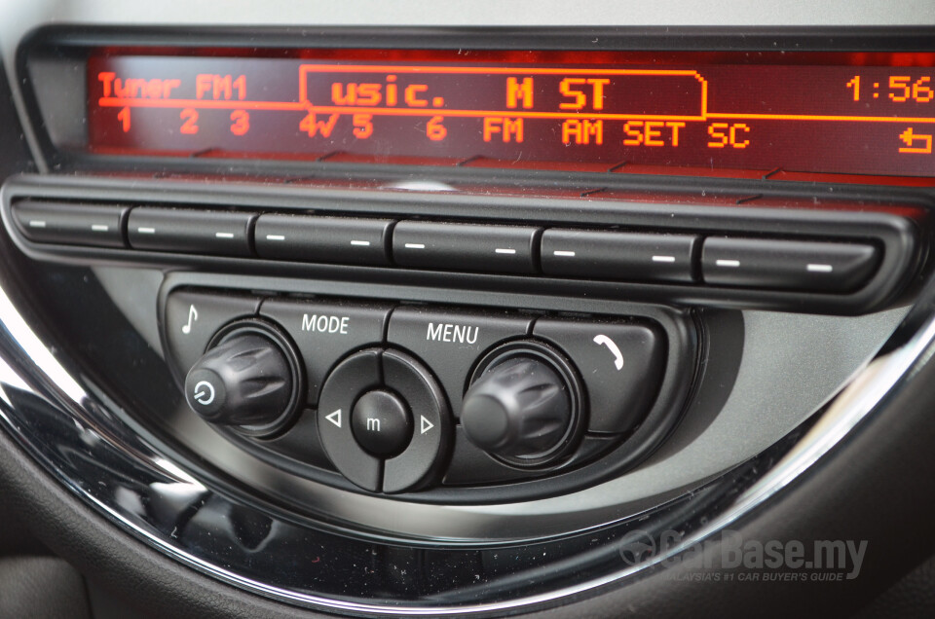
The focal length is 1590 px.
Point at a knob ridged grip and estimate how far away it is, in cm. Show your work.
Position in the image: (517, 409)
Edge pixels: (462, 424), (568, 394)
Apparent span = sqrt((568 - 462)^2 + (424 - 394)^2) = 110 px
Actual span: about 1.7 cm
Distance = focal length * actual span / apparent span = 1590 * 1.7 / 110 = 24.6 cm
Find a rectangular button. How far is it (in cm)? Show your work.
Position in the image: (787, 264)
Edge pixels: (701, 262), (877, 266)
Apparent span = sqrt((877 - 701)^2 + (266 - 262)^2) = 176 px
Actual span: about 2.7 cm
Distance = focal length * actual span / apparent span = 1590 * 2.7 / 176 = 24.4 cm
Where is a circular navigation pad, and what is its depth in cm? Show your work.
Position in the image: (384, 421)
Edge pixels: (352, 354), (416, 488)
Apparent span = sqrt((416 - 352)^2 + (488 - 354)^2) = 148 px
Actual span: about 2.5 cm
Distance = focal length * actual span / apparent span = 1590 * 2.5 / 148 = 26.9 cm
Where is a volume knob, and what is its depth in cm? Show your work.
Position in the image: (245, 382)
Edge pixels: (186, 400), (296, 366)
Apparent span = sqrt((296 - 186)^2 + (400 - 366)^2) = 115 px
Actual span: about 2.0 cm
Distance = focal length * actual span / apparent span = 1590 * 2.0 / 115 = 27.7 cm
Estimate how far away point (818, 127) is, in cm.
25.4
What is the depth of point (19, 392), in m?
0.297
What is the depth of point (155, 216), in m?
0.284
